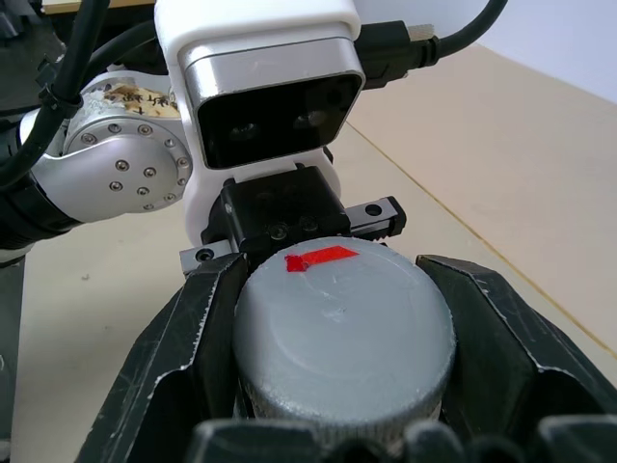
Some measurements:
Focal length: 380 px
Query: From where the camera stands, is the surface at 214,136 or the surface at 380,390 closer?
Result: surface at 380,390
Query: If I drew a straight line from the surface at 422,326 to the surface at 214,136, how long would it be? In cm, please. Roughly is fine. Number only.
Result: 7
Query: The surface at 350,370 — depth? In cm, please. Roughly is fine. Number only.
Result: 7
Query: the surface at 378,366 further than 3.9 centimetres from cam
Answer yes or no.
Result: Yes.
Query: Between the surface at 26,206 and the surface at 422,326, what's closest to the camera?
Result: surface at 422,326
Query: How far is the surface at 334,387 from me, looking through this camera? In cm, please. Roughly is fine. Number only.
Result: 7
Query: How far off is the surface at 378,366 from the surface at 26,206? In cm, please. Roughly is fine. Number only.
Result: 18
